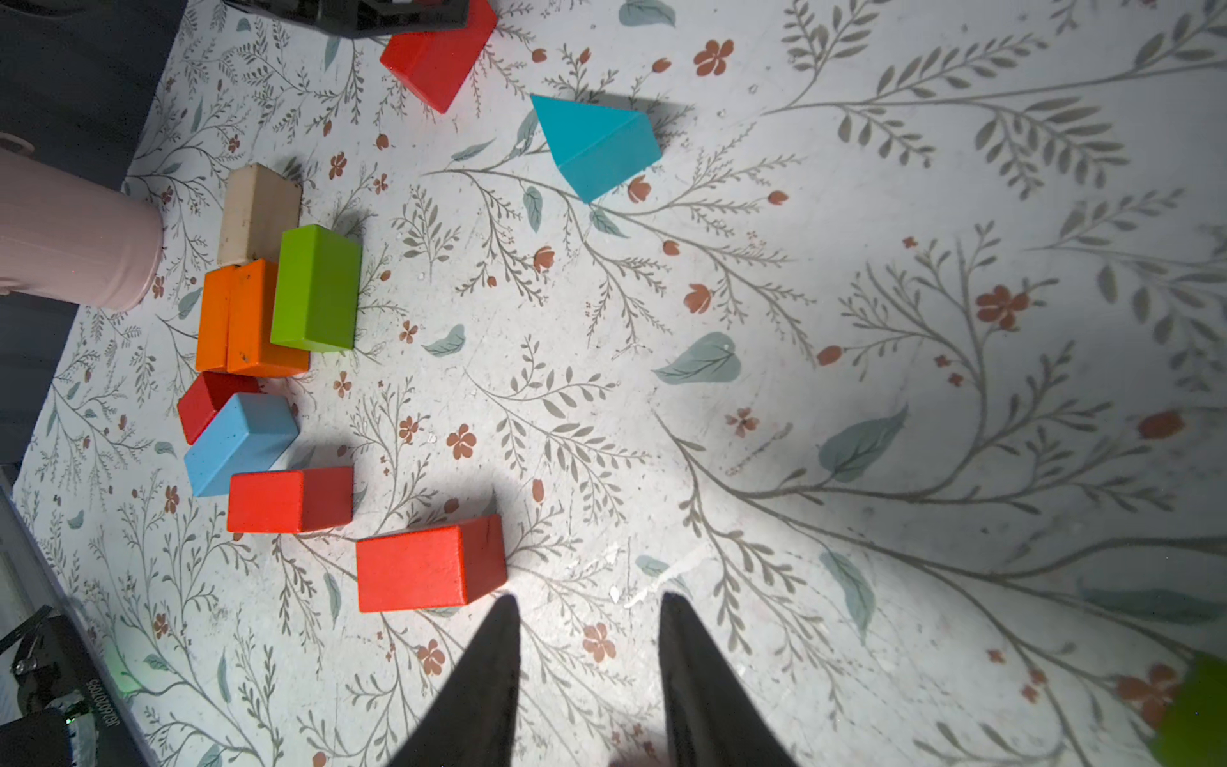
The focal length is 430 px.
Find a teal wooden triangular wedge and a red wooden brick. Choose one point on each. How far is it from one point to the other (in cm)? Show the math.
Teal wooden triangular wedge: pixel (602, 142), depth ≈ 17.3 cm
Red wooden brick: pixel (441, 565), depth ≈ 17.5 cm
Difference across the image ≈ 17.2 cm
Depth difference = 17.5 - 17.3 = 0.2 cm
Straight-line distance = √(difference across the image² + depth difference²) = √(17.2² + 0.2²) = 17.2 cm
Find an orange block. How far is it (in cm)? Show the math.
Position in the image: (219, 280)
Edges: (209, 371), (219, 269)
Size in pixels = √((219 - 209)² + (371 - 269)²) = 102 px
Actual size ≈ 5.9 cm
Distance from the camera = focal length · actual size / size in pixels = 430 · 5.9 / 102 = 24.9 cm
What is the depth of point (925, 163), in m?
0.152
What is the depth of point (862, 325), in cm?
15.3
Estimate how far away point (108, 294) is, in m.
0.340
